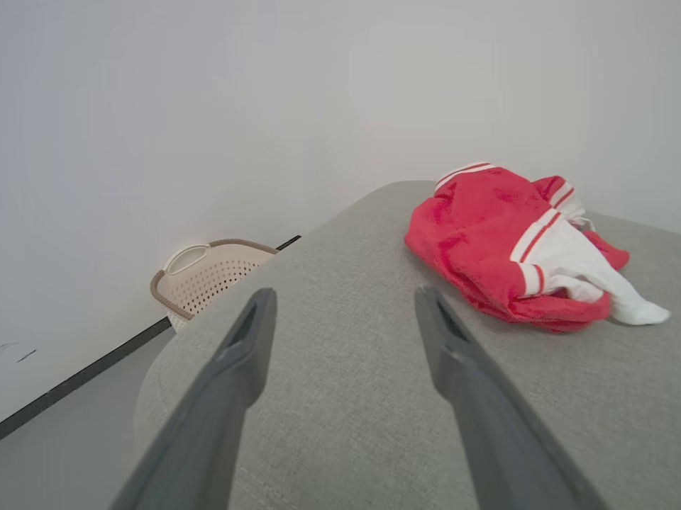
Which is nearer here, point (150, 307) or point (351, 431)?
point (351, 431)

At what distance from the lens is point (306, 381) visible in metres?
0.243

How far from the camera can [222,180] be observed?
912mm

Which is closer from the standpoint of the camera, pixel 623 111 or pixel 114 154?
pixel 623 111

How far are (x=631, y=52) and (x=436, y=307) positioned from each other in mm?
643

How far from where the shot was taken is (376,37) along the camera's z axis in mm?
680

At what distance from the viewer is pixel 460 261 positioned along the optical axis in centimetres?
29.1

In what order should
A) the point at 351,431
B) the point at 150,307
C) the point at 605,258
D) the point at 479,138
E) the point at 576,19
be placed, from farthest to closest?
1. the point at 150,307
2. the point at 479,138
3. the point at 576,19
4. the point at 605,258
5. the point at 351,431

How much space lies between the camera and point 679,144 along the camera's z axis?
501 mm

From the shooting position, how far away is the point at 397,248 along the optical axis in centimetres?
37.4

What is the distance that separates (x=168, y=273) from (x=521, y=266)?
33.59 inches

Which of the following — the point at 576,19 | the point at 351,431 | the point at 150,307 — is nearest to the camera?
the point at 351,431

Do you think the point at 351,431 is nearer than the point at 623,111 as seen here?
Yes

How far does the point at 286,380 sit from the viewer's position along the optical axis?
245 millimetres

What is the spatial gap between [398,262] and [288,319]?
0.127 metres

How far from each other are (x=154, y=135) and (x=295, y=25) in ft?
1.308

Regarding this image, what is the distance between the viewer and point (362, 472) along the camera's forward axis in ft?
0.651

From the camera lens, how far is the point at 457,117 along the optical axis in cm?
66.6

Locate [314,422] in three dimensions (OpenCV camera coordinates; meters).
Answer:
(-0.016, 0.106, 0.221)

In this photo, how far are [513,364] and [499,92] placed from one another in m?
0.542

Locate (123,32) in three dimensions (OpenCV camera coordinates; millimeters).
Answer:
(-406, -417, 627)

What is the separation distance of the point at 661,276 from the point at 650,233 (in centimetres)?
11.9

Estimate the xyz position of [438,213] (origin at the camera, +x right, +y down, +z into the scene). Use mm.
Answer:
(105, -44, 369)
